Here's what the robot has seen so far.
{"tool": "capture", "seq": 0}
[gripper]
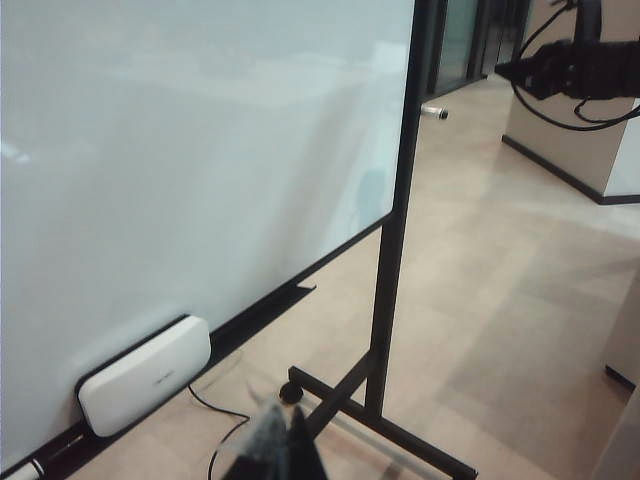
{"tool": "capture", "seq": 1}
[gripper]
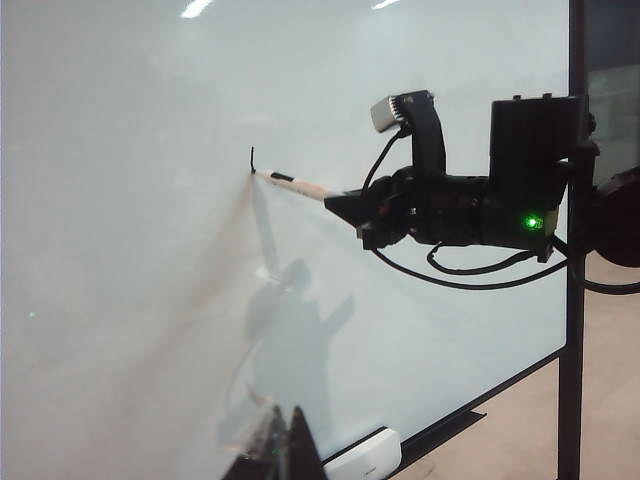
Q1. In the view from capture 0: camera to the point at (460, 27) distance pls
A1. 4.22m

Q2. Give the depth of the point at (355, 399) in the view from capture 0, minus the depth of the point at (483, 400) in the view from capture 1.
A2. 0.47m

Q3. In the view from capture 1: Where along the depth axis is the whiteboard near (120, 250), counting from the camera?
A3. 0.45m

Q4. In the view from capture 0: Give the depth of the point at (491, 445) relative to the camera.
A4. 1.16m

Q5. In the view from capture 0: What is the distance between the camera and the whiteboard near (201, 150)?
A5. 0.42m

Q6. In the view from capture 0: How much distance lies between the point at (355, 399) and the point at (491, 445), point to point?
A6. 0.36m

